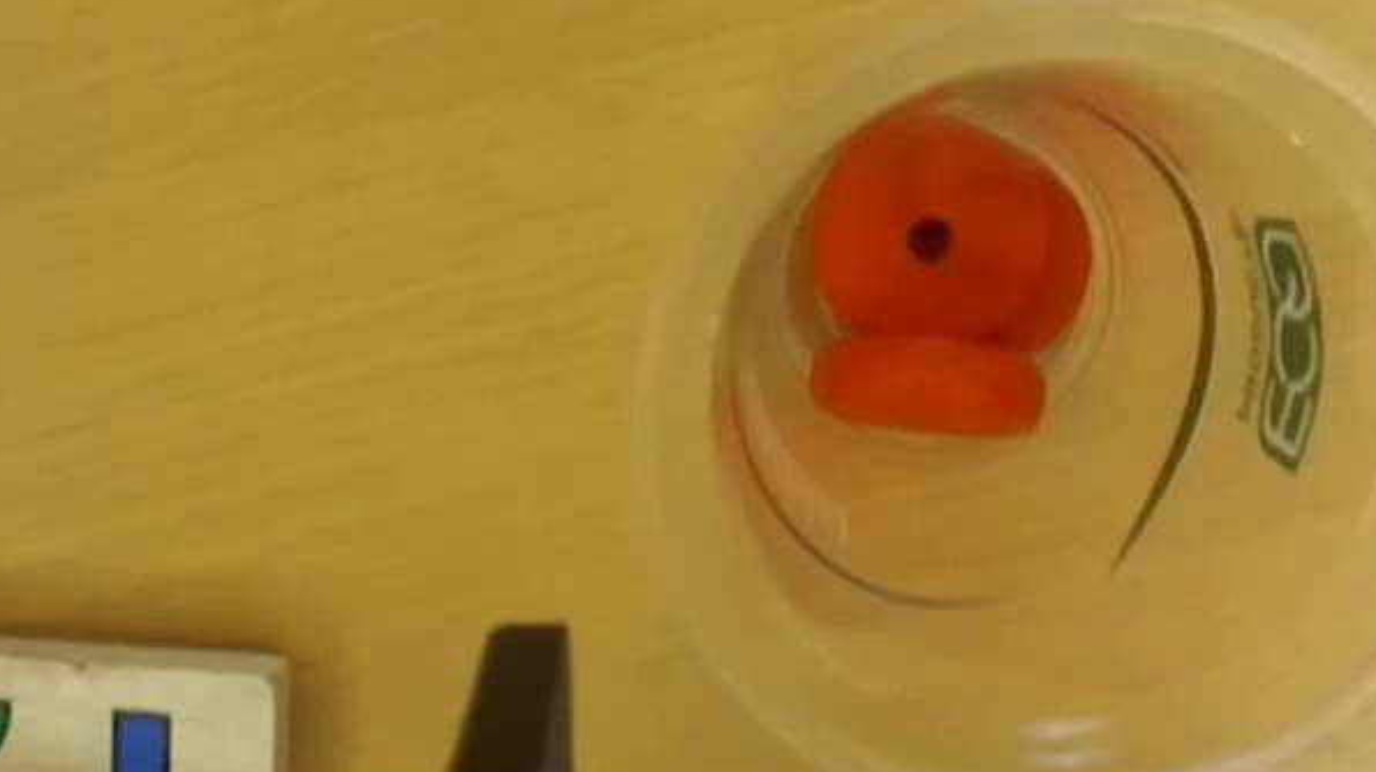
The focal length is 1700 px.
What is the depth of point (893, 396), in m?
0.261
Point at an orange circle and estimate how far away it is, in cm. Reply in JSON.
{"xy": [914, 382], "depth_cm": 26.0}
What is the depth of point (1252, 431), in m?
0.235
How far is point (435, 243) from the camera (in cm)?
28.2
